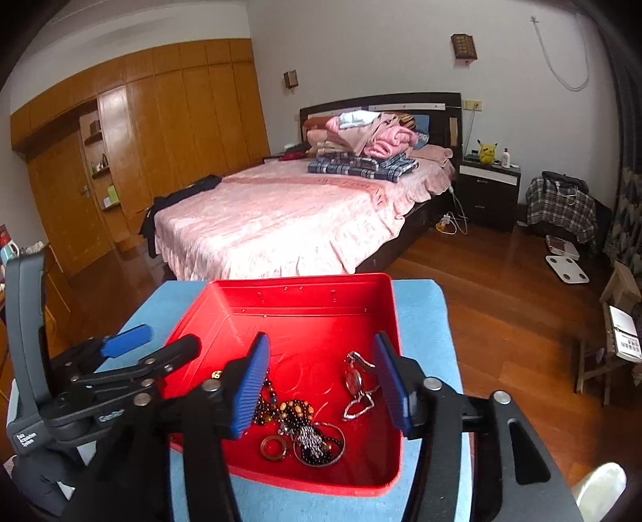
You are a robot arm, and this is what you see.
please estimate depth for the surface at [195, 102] 91.5 inches or so.
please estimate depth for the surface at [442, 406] 2.4 inches or so.
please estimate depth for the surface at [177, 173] 100.5 inches or so.
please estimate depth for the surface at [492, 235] 56.5 inches or so.
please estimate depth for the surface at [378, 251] 45.4 inches or so.
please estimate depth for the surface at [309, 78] 89.3 inches or so.
